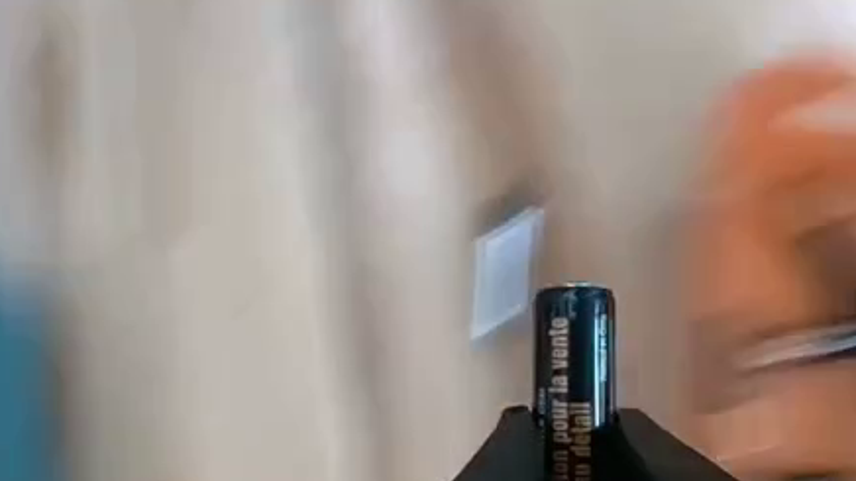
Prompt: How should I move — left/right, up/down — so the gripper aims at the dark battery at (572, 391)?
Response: Left 0.2 cm, up 1.3 cm.

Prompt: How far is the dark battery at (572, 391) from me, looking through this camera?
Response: 9.7 cm.

